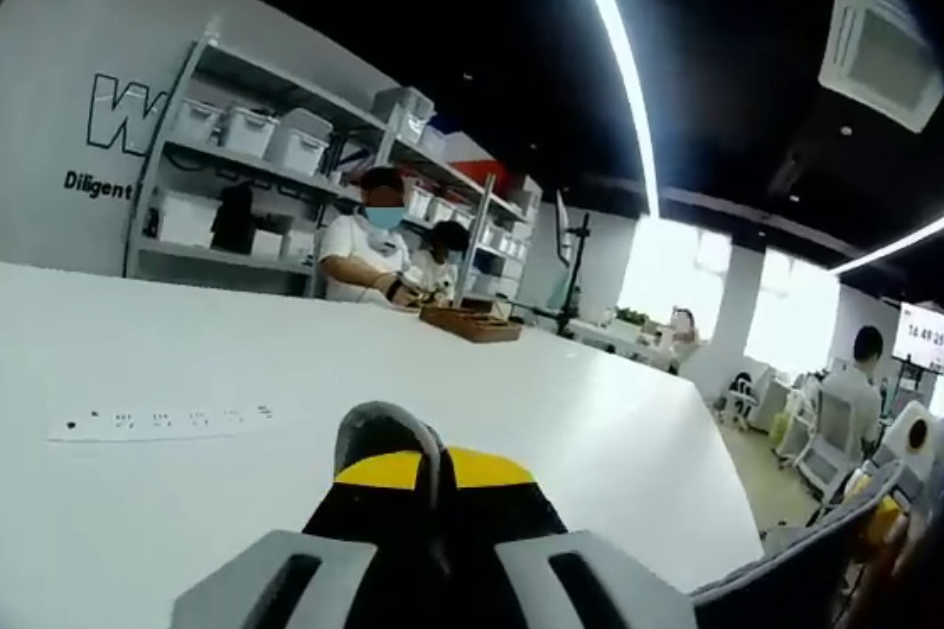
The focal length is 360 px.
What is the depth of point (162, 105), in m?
1.617
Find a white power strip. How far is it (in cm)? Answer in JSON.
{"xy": [218, 419], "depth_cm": 31.3}
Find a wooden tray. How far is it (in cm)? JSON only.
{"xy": [477, 326], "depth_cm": 121.4}
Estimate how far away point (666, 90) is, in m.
2.285
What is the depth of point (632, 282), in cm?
522.7
